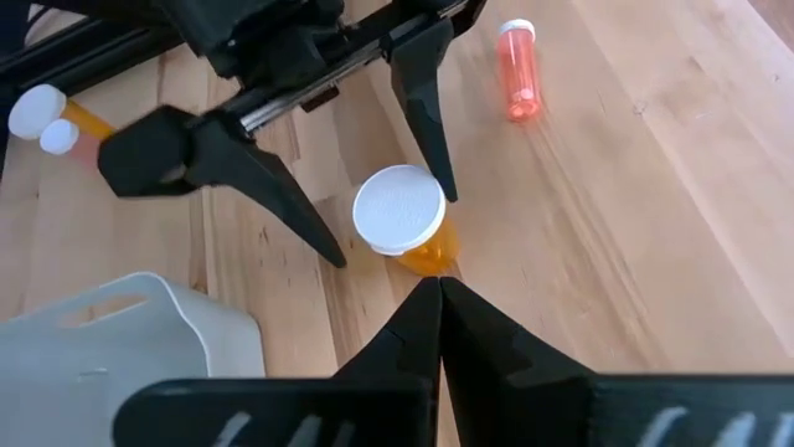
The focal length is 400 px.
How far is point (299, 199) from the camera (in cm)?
19.0
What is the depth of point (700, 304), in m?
0.202
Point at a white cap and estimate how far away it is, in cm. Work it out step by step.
Position in the image: (401, 203)
Endpoints: (364, 240), (433, 177)
Size in the image = √((433 − 364)² + (240 − 177)²) = 93 px
Actual size ≈ 4.3 cm
Depth = focal length × actual size / size in the image = 400 × 4.3 / 93 = 18.5 cm
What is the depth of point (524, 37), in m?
0.260
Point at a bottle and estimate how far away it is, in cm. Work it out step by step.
Position in the image: (516, 31)
Endpoints: (502, 71), (536, 68)
Size in the image = √((536 − 502)² + (71 − 68)²) = 34 px
Actual size ≈ 2.2 cm
Depth = focal length × actual size / size in the image = 400 × 2.2 / 34 = 25.9 cm
